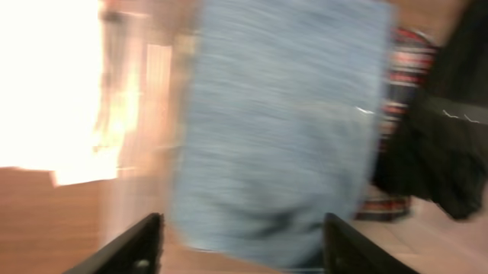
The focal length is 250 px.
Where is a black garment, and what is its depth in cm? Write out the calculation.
Location: (432, 164)
Opposite edges: (426, 198), (460, 20)
Span in the image = √((460 - 426)² + (198 - 20)²) = 181 px
Real span ≈ 17.0 cm
Distance from the camera = focal length × real span / span in the image = 250 × 17.0 / 181 = 23.5 cm
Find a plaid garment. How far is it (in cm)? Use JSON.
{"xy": [385, 206], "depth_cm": 27.4}
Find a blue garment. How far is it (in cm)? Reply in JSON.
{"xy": [287, 88], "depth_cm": 18.6}
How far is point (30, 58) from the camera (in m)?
0.23
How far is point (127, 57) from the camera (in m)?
0.28
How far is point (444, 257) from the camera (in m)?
0.33
